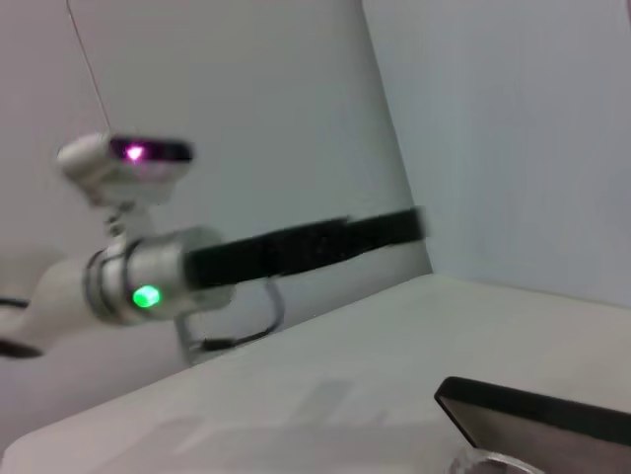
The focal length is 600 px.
the case lid seen at (538, 410) depth (from camera): 29.7 cm
3D dist the case lid seen at (538, 410) to the spot at (137, 330): 56.5 cm
the spot at (260, 455) ↔ the spot at (563, 444) distance: 27.0 cm
nearest to cam (the spot at (137, 330)|the spot at (260, 455)): the spot at (260, 455)
the spot at (480, 293) range from camera: 74.2 cm
nearer to lens (the spot at (563, 444) / the spot at (8, 130)): the spot at (563, 444)
range to the spot at (574, 425): 27.8 cm
the spot at (361, 400) camera distance: 54.3 cm
